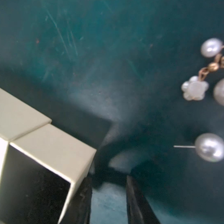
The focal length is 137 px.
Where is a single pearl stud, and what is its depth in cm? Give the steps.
Position in the image: (211, 147)
Opposite edges: (198, 154), (207, 133)
Size in pixels = sqrt((207 - 198)^2 + (154 - 133)^2) = 23 px
Real size ≈ 1.2 cm
Depth = focal length * real size / size in pixels = 137 * 1.2 / 23 = 7.1 cm
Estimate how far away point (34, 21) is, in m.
0.095
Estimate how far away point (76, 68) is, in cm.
9.3
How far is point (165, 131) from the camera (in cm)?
8.4
